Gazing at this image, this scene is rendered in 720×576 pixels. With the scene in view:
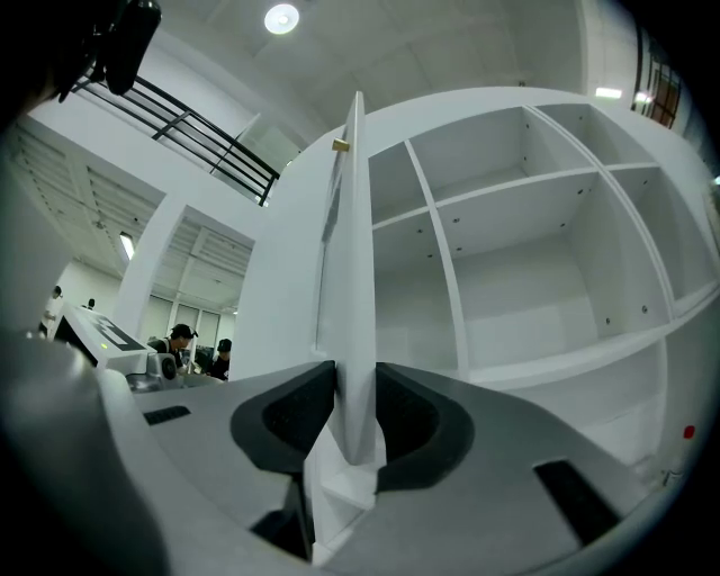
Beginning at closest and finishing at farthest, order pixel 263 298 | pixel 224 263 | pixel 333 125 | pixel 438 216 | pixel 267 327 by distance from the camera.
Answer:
pixel 438 216 < pixel 267 327 < pixel 263 298 < pixel 224 263 < pixel 333 125

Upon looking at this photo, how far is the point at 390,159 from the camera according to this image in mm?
497

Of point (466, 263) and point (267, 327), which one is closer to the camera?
point (466, 263)

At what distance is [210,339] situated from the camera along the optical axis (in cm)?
488.1

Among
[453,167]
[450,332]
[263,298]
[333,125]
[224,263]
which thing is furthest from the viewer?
[333,125]

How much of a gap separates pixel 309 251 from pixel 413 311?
0.681 meters

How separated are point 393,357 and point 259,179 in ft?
8.847

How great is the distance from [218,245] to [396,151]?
2.559m

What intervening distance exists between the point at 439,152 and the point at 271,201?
6.522 ft

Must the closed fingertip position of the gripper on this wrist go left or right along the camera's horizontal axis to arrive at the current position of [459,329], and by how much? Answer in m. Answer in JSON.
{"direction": "right", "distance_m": 0.145}

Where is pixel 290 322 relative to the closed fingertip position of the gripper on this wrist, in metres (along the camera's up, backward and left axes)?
(-0.155, -0.728, 0.335)

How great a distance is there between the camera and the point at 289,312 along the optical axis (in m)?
0.867

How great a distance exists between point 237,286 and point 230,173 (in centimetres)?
231.7

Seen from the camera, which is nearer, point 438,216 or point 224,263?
point 438,216

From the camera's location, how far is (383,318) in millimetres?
542

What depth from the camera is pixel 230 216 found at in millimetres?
1417

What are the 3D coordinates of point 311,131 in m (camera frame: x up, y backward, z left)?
(3.261, -2.899, 0.995)

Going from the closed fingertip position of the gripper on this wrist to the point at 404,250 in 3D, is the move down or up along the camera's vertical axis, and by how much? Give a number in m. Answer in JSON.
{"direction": "up", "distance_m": 0.139}

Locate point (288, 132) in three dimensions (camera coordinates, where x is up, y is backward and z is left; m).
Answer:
(2.924, -2.550, 1.337)

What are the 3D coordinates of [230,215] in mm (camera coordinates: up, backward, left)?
(671, -1420, 1280)

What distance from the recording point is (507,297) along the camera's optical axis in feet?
1.199

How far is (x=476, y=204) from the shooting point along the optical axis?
0.284 metres

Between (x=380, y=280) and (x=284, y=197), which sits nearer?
(x=380, y=280)

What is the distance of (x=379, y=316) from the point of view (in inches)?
21.72

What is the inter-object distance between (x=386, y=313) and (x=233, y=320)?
23.151ft

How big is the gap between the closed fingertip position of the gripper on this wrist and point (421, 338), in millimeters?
413

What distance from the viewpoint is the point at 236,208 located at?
148.6 cm
